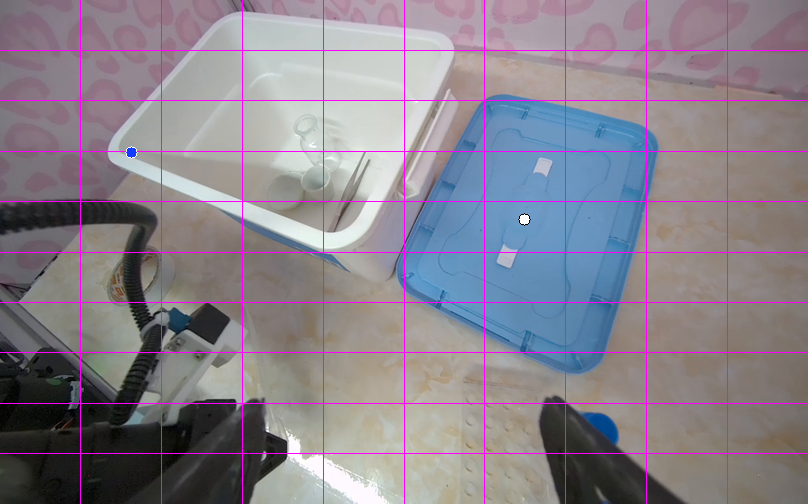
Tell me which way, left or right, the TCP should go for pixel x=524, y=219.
right

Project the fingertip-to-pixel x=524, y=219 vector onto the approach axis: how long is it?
0.287 metres

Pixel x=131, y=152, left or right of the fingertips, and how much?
left by 0.295 metres

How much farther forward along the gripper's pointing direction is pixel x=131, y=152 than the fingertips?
0.267 metres

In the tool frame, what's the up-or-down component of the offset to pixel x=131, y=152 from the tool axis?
up by 0.040 metres

